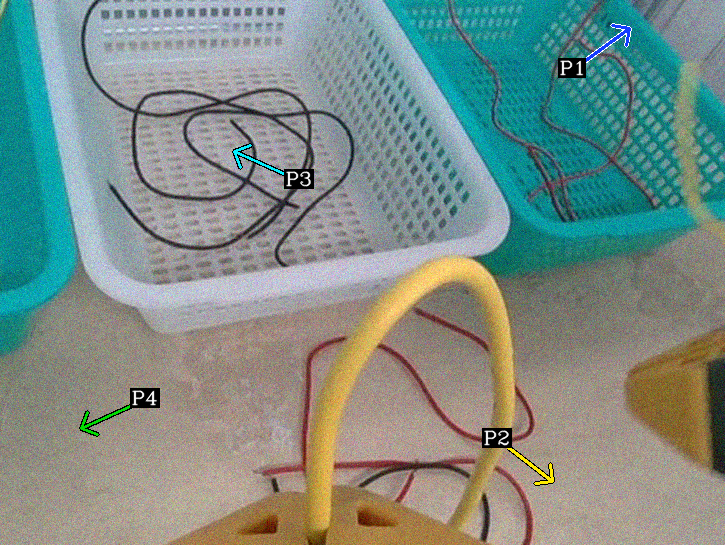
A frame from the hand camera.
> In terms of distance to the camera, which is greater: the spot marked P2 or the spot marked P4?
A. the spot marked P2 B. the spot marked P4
A
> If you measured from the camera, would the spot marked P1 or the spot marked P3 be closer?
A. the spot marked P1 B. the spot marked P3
B
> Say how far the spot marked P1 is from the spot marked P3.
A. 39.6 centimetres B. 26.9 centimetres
A
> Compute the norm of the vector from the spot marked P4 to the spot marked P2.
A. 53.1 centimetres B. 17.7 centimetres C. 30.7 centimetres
C
